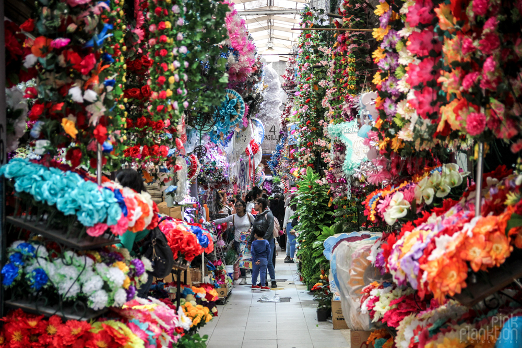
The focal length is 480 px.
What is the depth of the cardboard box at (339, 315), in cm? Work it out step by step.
Endpoints: (337, 300), (340, 329)
True span ~ 34.8 cm
Span in the image = sqrt((340 - 337)**2 + (329 - 300)**2) = 29 px
Depth = focal length * true span / span in the image = 480 * 34.8 / 29 = 576.0 cm
